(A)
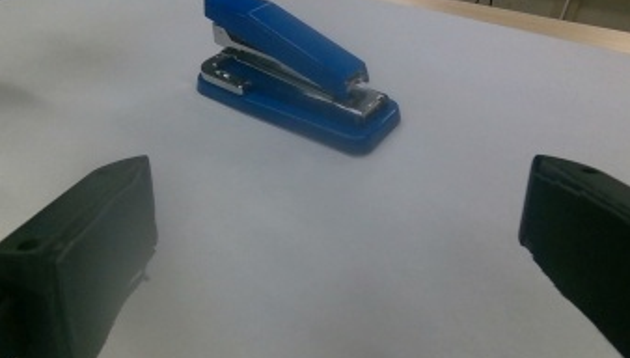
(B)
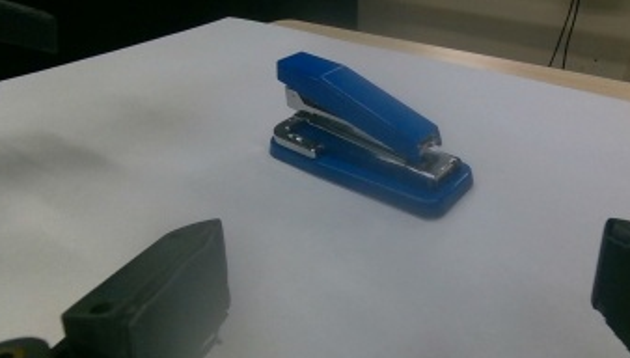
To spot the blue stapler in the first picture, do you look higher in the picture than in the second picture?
yes
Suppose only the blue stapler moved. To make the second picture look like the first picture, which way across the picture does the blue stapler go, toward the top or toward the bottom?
toward the top
